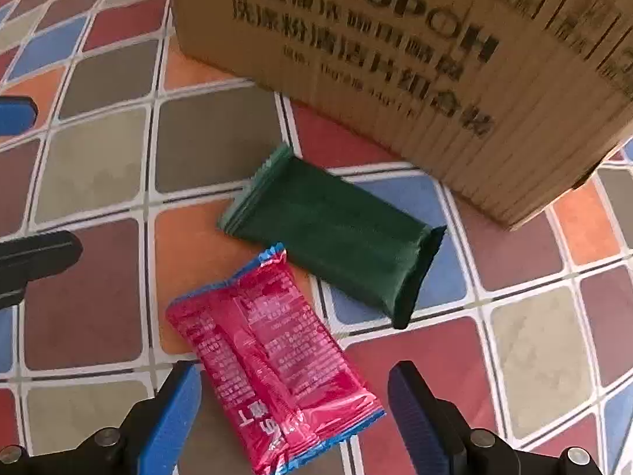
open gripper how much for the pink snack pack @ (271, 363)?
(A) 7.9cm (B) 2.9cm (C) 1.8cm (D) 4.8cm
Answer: (D) 4.8cm
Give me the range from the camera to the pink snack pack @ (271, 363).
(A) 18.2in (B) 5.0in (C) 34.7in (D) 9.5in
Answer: (B) 5.0in
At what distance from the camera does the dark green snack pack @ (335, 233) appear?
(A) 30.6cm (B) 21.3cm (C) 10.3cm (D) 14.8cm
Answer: (D) 14.8cm
